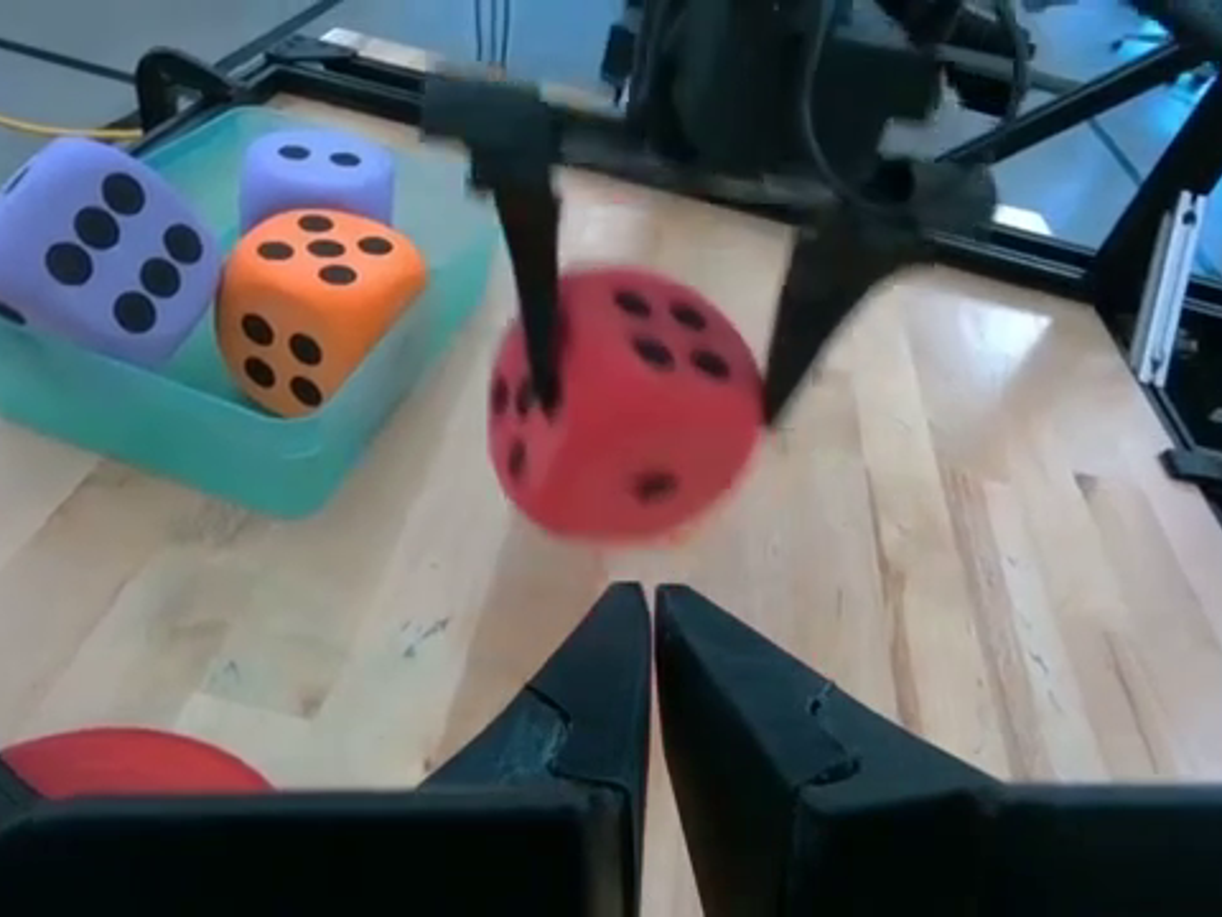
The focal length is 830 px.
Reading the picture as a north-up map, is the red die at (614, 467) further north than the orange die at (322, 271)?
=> no
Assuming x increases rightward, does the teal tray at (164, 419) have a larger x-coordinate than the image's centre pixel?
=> no
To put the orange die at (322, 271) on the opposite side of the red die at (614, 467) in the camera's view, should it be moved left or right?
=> right
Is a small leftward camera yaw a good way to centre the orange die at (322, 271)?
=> yes
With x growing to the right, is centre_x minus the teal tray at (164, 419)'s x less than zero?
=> no
